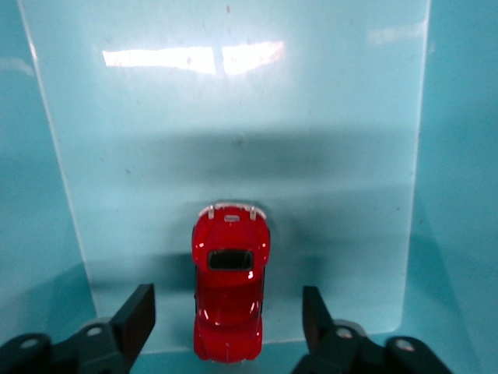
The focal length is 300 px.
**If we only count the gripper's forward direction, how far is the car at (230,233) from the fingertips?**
8 millimetres

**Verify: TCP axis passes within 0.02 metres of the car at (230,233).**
no

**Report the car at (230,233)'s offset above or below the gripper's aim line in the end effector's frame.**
up 34 millimetres

